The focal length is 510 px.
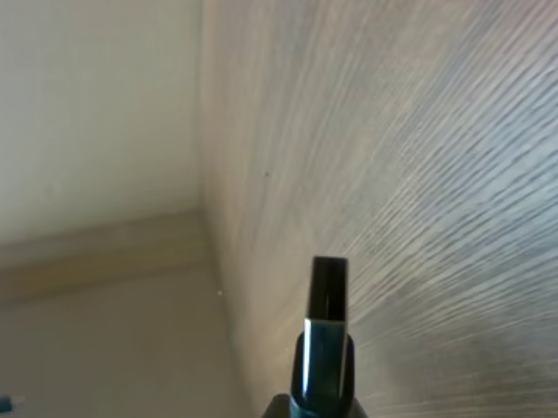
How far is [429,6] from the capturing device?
0.591 feet

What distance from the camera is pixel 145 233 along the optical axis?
998mm

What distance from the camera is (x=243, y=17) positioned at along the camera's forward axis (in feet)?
1.40

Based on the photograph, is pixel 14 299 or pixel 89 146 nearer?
pixel 89 146

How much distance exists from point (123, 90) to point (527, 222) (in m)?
0.60

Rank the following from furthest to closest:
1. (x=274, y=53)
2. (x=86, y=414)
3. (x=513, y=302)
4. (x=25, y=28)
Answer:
(x=86, y=414)
(x=25, y=28)
(x=274, y=53)
(x=513, y=302)

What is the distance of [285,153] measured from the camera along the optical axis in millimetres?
388

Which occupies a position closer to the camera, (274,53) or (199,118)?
(274,53)

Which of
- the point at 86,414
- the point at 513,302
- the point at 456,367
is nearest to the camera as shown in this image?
the point at 513,302

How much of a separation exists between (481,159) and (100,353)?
0.89m

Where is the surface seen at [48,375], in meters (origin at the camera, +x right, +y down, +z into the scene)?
(-0.401, 0.292, 0.900)

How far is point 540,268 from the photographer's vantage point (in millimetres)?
149

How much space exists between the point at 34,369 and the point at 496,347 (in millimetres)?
913

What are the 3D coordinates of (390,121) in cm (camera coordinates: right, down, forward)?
(5.0, -3.8, 22.2)

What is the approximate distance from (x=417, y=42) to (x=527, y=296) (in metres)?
0.10

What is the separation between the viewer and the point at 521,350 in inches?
6.46

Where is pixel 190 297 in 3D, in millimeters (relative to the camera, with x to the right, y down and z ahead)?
(-166, 170, 969)

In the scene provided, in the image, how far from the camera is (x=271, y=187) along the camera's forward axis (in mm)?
444

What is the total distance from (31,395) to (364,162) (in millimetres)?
859

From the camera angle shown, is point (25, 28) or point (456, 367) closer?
point (456, 367)

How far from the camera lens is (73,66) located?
0.61 m

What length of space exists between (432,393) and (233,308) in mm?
623

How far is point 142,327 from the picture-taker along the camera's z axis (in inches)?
37.06
